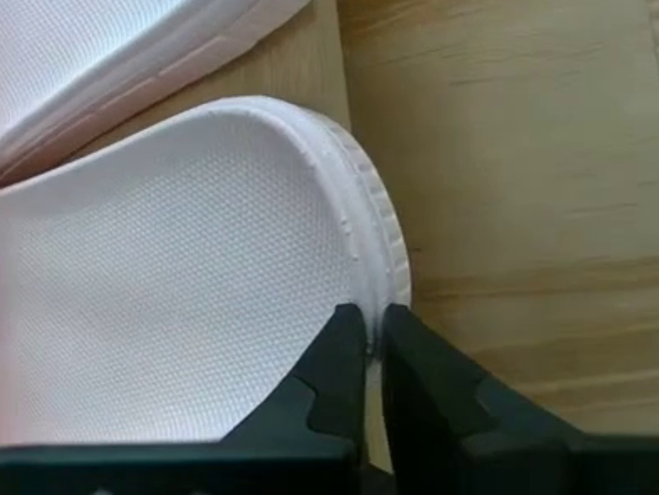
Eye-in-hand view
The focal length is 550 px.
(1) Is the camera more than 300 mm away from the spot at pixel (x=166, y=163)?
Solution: no
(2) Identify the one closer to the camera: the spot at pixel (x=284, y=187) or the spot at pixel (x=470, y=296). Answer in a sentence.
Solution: Between the spot at pixel (x=284, y=187) and the spot at pixel (x=470, y=296), the one more in the foreground is the spot at pixel (x=284, y=187).
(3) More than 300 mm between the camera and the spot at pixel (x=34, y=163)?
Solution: no
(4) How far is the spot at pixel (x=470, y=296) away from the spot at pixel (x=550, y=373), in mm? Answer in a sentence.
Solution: A string stretched from the spot at pixel (x=470, y=296) to the spot at pixel (x=550, y=373) would measure 31 mm.
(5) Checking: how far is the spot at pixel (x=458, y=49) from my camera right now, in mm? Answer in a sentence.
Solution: As far as I can tell, the spot at pixel (x=458, y=49) is 158 mm from the camera.
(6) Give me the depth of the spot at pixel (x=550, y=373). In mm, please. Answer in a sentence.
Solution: As far as I can tell, the spot at pixel (x=550, y=373) is 157 mm from the camera.
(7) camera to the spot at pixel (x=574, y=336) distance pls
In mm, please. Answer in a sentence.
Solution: Along the camera's viewing axis, the spot at pixel (x=574, y=336) is 153 mm out.
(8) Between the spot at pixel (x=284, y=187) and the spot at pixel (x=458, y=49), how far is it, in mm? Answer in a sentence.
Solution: The actual distance between the spot at pixel (x=458, y=49) and the spot at pixel (x=284, y=187) is close to 75 mm.
